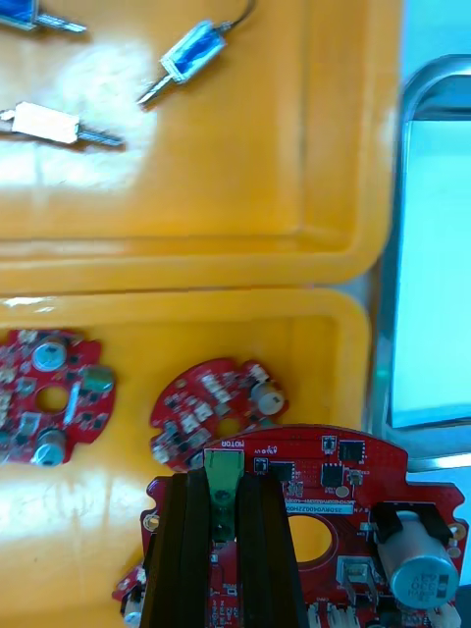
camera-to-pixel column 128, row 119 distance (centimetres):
21.4
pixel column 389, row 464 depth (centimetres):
11.3
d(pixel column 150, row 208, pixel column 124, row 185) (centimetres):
1.9
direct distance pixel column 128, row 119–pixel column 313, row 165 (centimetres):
10.9
